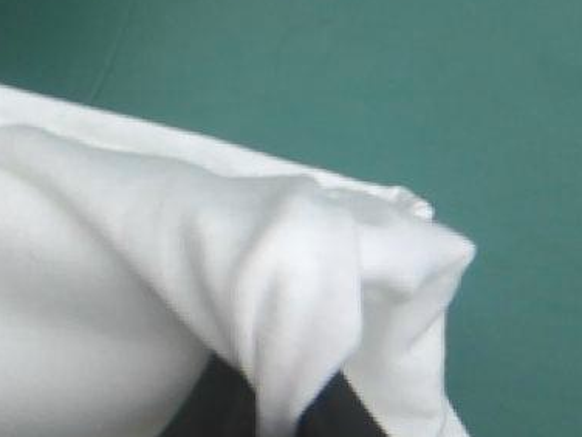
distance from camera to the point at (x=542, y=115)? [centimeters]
19.4 cm from the camera.

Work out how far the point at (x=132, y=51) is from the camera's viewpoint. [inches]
It's 7.5 in away.

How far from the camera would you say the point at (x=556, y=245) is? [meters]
0.193 m or so.

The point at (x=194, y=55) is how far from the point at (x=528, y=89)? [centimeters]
Estimated: 8.5 cm.

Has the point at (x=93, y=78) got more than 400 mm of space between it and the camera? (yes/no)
no

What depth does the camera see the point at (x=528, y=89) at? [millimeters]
195 mm or so.

